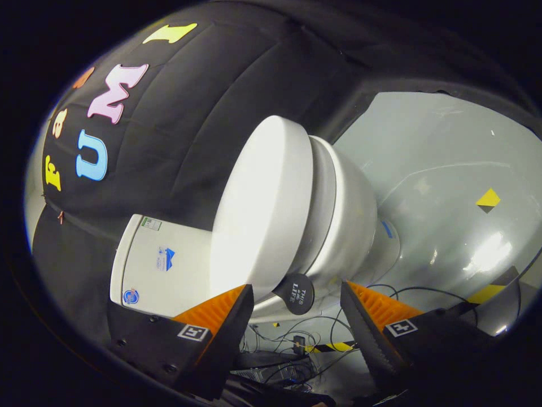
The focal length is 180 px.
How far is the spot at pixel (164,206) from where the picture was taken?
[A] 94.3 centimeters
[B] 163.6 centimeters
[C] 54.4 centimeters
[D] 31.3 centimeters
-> A
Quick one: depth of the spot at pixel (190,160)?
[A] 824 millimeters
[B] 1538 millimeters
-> A
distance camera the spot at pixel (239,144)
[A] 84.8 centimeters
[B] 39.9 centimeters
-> A
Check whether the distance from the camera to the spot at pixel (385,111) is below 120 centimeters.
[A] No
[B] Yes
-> B
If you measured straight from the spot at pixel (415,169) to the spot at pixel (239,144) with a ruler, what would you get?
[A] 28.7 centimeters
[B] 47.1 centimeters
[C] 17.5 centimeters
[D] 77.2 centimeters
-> D
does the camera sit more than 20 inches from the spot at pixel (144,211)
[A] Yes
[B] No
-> A
